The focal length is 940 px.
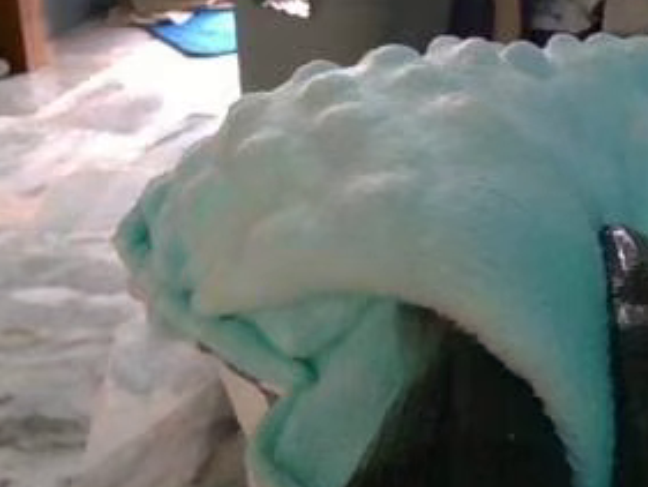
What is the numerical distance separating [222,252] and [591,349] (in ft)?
0.213

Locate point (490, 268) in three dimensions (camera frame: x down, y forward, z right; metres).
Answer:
(0.002, 0.074, 0.013)

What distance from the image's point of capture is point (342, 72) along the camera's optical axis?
139 millimetres

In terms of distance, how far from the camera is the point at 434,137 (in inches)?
4.06

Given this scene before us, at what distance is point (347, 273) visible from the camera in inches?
3.67

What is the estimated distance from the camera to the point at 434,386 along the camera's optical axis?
0.070 meters

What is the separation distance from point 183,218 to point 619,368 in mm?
88

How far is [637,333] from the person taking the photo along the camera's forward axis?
7.1 centimetres

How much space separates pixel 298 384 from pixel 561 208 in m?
0.041

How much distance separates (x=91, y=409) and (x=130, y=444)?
0.323 feet

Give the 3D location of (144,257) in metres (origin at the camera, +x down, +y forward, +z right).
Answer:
(0.002, 0.157, -0.028)

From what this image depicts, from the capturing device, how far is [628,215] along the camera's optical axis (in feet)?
0.358

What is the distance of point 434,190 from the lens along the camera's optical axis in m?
0.088

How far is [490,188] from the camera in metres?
0.088

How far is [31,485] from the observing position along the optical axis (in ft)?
4.290

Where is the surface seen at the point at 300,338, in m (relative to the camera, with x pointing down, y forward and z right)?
(0.011, 0.112, -0.002)
